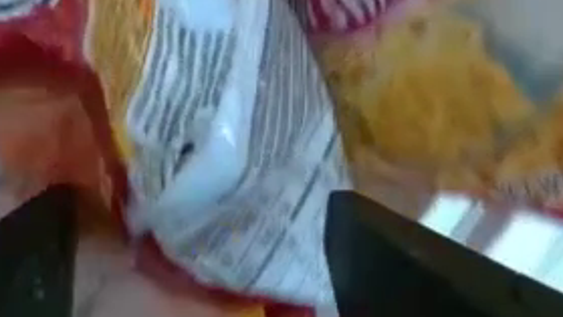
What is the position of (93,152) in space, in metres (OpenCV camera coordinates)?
(-0.029, -0.001, 0.099)

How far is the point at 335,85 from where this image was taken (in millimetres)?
155

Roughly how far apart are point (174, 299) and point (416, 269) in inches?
1.89

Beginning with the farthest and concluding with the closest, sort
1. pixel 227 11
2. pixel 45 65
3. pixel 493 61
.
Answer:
pixel 493 61, pixel 227 11, pixel 45 65

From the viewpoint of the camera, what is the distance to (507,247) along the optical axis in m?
0.256

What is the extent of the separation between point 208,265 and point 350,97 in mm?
61

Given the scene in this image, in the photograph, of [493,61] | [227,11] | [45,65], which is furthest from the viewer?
[493,61]

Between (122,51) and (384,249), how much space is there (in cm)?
4.6

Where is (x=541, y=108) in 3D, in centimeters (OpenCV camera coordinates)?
(4.6, -1.0, 13.1)

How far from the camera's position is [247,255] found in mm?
113

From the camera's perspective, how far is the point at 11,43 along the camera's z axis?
85mm

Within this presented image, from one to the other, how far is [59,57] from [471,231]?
0.193m

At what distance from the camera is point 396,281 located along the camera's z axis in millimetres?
87

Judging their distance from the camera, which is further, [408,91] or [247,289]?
[408,91]

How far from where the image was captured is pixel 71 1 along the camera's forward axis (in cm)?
9.1

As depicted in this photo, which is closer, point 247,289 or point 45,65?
point 45,65

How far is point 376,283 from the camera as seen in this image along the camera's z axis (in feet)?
0.302

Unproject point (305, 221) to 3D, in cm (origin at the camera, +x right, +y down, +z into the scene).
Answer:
(0.4, 1.1, 11.9)

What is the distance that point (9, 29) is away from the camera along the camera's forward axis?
0.276 ft

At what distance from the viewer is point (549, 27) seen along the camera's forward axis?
12.5 cm

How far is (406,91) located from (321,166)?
0.032m

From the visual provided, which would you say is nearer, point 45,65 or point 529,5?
point 45,65
